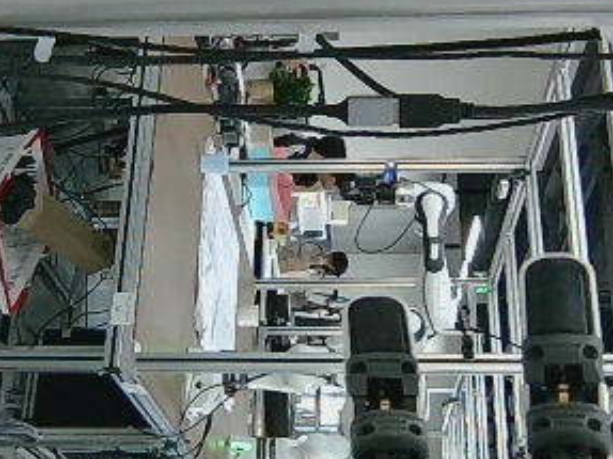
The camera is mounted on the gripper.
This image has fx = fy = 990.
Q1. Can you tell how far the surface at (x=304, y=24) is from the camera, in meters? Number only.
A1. 0.485

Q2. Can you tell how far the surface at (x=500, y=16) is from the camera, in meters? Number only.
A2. 0.483

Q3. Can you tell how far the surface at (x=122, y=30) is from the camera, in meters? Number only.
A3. 0.490

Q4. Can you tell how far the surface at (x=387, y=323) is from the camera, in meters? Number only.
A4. 0.364

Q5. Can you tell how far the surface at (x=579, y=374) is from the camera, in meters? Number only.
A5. 0.280

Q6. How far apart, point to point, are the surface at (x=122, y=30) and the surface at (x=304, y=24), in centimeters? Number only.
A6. 9.0

